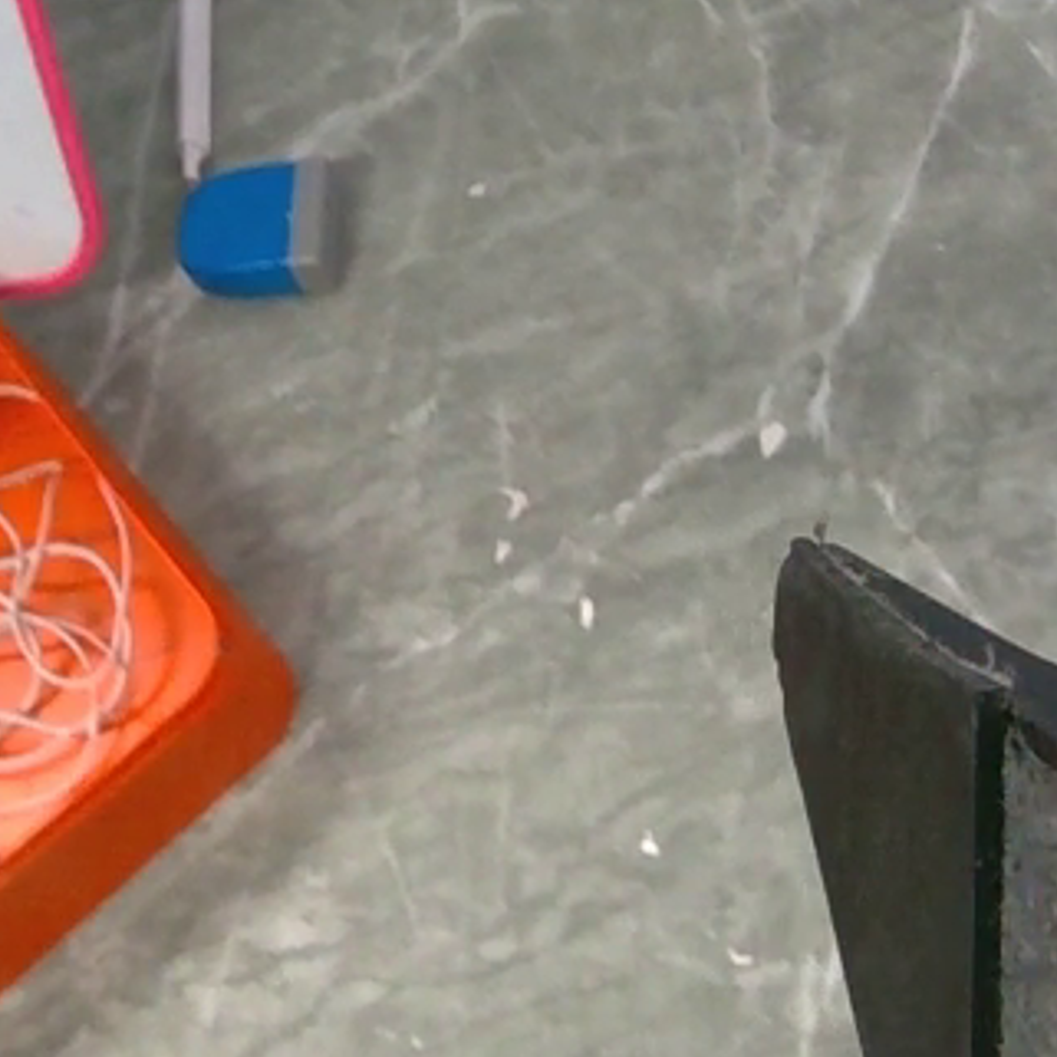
[request] If you kept only the pixel columns with index below width / 2, would the blue eraser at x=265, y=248 still be visible?
[reply] Yes.
[request] To protect a centred gripper from the blue eraser, on which side should a bumper pad go, left or right?
[reply] Left.
